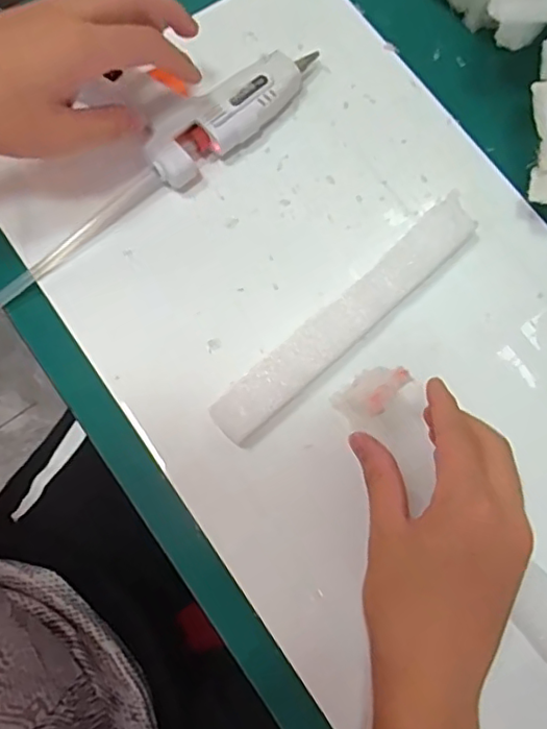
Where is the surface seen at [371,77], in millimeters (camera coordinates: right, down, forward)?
(69, -202, 440)

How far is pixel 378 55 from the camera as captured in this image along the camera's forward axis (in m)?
0.442

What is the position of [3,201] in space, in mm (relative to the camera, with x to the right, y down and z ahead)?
(-173, -104, 405)

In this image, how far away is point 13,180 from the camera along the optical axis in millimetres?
410

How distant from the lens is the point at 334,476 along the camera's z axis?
14.65 inches

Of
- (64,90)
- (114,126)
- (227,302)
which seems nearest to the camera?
(64,90)

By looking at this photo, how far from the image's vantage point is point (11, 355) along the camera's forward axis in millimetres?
1132

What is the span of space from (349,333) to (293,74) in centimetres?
18.2

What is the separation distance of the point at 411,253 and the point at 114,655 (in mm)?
350

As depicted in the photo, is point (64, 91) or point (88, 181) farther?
point (88, 181)

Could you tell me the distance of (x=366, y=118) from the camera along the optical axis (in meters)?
0.437

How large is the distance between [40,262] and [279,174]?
0.545 feet

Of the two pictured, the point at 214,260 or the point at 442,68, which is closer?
the point at 214,260

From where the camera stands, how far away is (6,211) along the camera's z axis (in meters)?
0.402

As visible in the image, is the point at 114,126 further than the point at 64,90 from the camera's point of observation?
Yes

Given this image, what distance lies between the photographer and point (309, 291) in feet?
1.310

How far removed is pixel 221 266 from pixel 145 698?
0.310 metres

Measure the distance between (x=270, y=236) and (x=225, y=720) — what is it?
35.9cm

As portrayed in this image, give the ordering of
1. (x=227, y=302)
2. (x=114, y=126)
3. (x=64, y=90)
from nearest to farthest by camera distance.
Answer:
(x=64, y=90) < (x=114, y=126) < (x=227, y=302)

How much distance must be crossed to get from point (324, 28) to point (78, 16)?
0.192m

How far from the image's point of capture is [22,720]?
33.4cm

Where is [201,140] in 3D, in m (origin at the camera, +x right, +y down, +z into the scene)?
(-0.047, -0.148, 0.414)

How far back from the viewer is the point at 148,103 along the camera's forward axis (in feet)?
1.334
